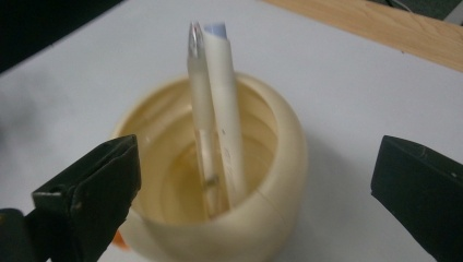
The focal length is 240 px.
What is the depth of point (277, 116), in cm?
10.8
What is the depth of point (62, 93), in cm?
29.9
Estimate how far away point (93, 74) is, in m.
0.308
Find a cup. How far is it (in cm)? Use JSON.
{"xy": [169, 231], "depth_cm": 8.9}
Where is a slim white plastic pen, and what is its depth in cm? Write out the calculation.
Location: (222, 80)
Edges: (215, 116), (238, 113)
Size in pixels = √((238 − 215)² + (116 − 113)²) = 23 px
Real size ≈ 1.1 cm
Distance from the camera = focal length × real size / size in pixels = 240 × 1.1 / 23 = 11.5 cm
